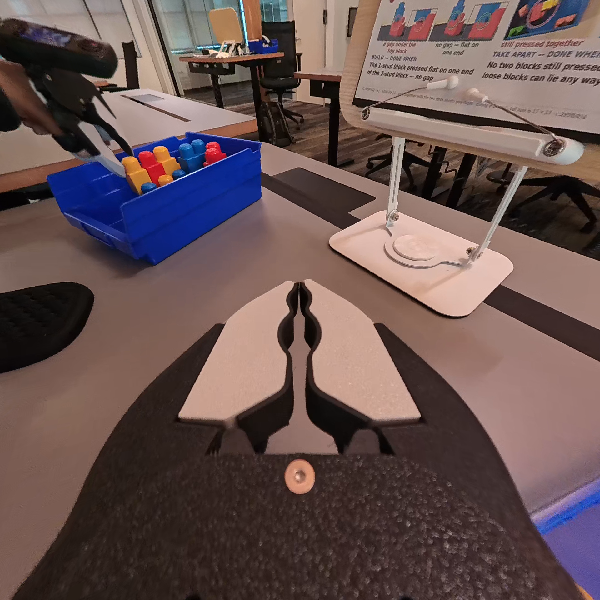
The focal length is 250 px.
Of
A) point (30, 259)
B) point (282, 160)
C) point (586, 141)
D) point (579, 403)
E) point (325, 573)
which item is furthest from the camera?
point (282, 160)

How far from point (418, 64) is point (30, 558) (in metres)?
0.525

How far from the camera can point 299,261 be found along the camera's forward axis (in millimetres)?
381

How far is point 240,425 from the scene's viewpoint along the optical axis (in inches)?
2.51

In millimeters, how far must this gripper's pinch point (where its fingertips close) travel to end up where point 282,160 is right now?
671

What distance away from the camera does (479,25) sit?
0.722ft

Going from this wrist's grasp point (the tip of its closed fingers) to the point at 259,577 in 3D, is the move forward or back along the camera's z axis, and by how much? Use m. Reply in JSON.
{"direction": "back", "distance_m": 0.106}

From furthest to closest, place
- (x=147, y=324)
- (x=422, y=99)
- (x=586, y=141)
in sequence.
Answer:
(x=147, y=324), (x=422, y=99), (x=586, y=141)

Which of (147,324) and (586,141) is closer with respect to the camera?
(586,141)

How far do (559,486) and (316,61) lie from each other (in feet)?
19.812

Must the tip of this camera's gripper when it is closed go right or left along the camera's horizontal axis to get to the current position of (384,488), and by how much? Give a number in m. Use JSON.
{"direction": "right", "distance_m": 0.016}

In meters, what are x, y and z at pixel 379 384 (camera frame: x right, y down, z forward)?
(0.023, 0.024, 0.072)

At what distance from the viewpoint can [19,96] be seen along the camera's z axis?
12.97 inches

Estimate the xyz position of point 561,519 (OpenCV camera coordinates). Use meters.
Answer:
(0.178, 0.149, 0.171)

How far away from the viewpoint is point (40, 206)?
557 mm

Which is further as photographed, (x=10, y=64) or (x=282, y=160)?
(x=282, y=160)

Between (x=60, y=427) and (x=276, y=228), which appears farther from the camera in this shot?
(x=276, y=228)

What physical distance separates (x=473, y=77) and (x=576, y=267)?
29.4 cm

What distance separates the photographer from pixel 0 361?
0.871 ft

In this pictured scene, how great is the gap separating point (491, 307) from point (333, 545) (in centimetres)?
34.5

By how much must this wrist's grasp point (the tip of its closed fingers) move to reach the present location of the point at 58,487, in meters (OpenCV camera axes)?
(-0.188, 0.155, 0.053)

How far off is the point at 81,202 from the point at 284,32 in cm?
441.6

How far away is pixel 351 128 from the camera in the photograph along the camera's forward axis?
11.720ft

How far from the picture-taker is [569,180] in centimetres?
159.8

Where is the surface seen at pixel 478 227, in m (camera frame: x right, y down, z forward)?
(0.298, -0.121, 0.421)

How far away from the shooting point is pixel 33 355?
273 mm

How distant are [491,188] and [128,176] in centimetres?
256.7
